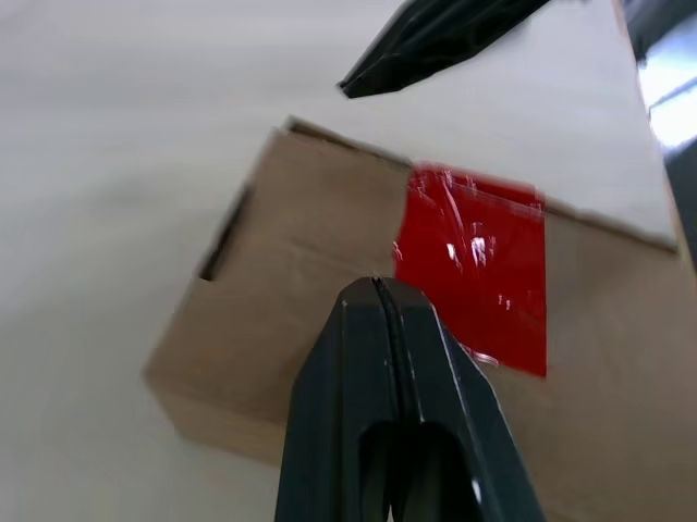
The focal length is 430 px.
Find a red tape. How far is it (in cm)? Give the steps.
Position in the image: (480, 262)
Edges: (395, 271), (545, 271)
Span in pixels = 545 - 395 = 150 px
Actual span ~ 3.8 cm
Depth = focal length * actual span / span in pixels = 430 * 3.8 / 150 = 10.9 cm
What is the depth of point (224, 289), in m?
0.099
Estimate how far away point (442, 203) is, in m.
0.117
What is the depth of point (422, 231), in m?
0.113
